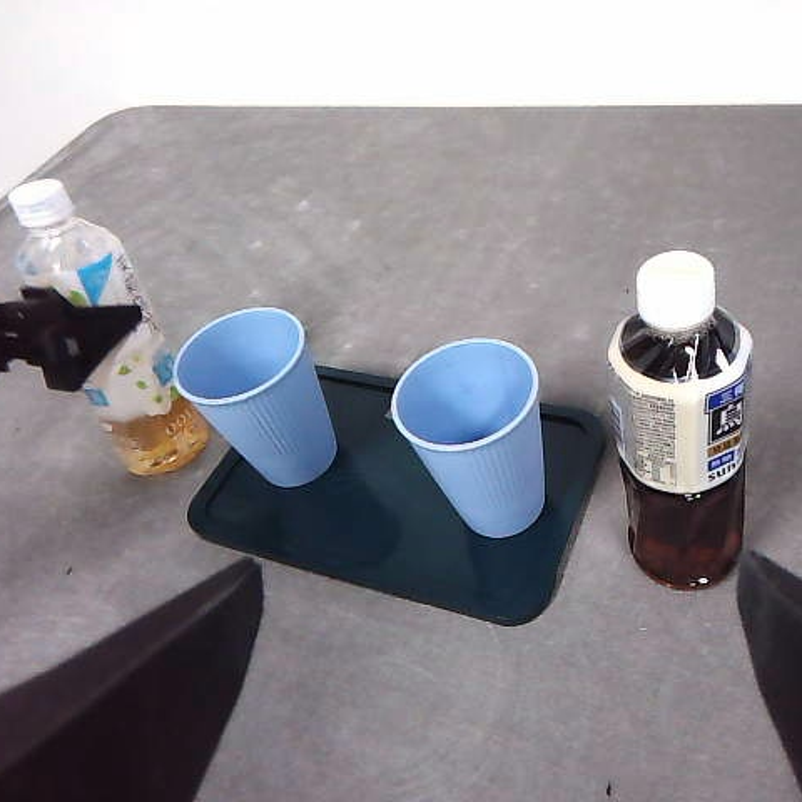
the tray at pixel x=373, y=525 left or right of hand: left
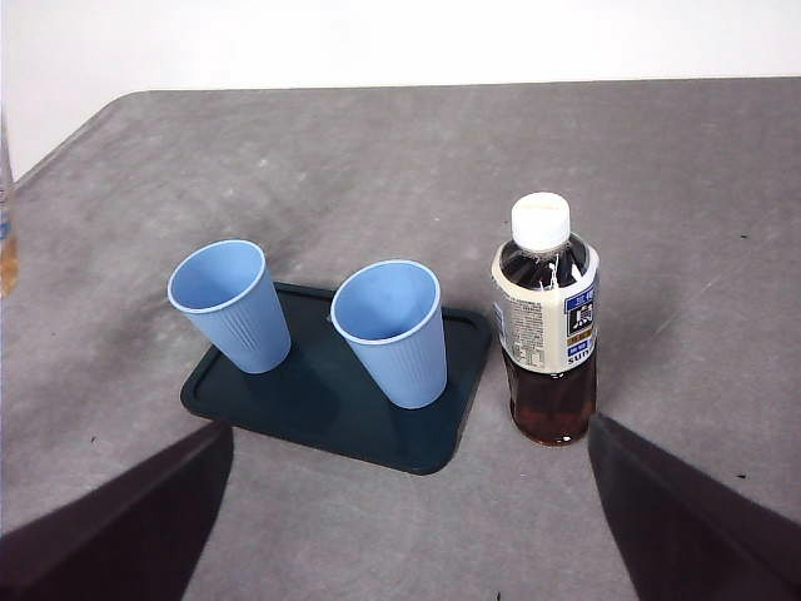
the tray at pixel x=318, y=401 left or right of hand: left
